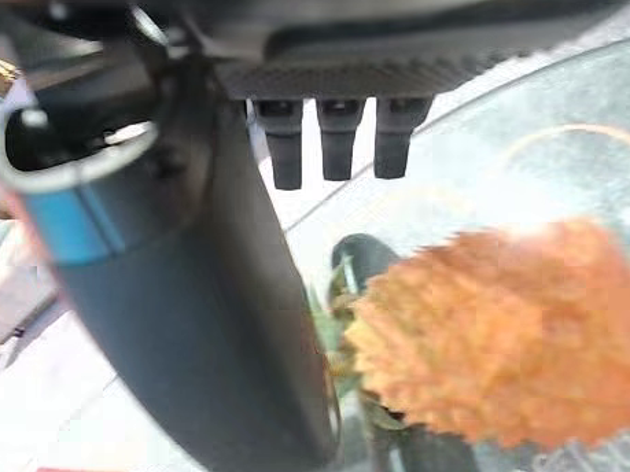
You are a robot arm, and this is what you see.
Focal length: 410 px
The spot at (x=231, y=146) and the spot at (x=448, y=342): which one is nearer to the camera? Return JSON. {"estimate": "spot at (x=231, y=146)"}
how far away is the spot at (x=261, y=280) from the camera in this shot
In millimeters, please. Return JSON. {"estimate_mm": 64}
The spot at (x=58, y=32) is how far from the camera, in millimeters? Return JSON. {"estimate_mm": 47}
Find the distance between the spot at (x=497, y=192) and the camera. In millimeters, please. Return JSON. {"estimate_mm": 239}
